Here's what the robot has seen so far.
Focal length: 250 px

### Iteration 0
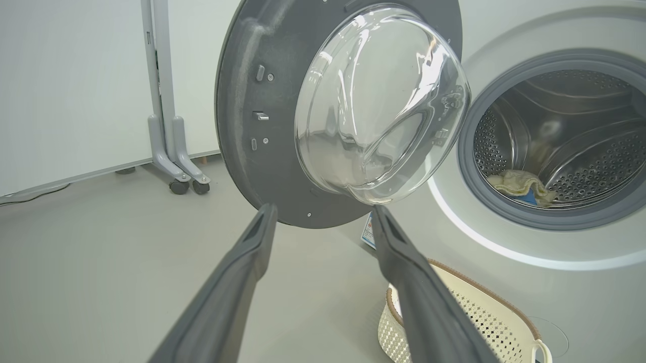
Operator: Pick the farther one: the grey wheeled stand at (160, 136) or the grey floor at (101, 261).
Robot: Seen from the camera, of the grey wheeled stand at (160, 136) and the grey floor at (101, 261) the further one is the grey wheeled stand.
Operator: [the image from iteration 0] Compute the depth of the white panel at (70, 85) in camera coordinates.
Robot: The distance between the lens and the white panel at (70, 85) is 65.5cm.

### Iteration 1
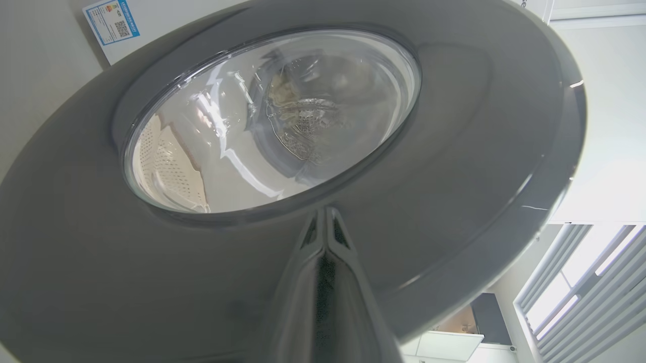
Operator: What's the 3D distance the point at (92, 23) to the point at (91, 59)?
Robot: The distance from the point at (92, 23) to the point at (91, 59) is 8.1cm.
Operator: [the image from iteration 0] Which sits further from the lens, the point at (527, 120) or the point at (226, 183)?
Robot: From the camera's viewpoint, the farther of the point at (226, 183) and the point at (527, 120) is the point at (226, 183).
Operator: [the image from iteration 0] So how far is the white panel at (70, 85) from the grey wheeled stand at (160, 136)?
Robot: The vector from the white panel at (70, 85) to the grey wheeled stand at (160, 136) has a length of 28.9cm.
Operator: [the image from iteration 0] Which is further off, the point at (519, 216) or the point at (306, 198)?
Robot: Given the point at (519, 216) and the point at (306, 198), the farther one from the lens is the point at (519, 216).
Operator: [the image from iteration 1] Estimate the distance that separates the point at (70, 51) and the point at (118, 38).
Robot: A straight line from the point at (70, 51) to the point at (118, 38) would be 9.2cm long.
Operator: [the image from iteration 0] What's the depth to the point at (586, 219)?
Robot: The depth at the point at (586, 219) is 43.1cm.
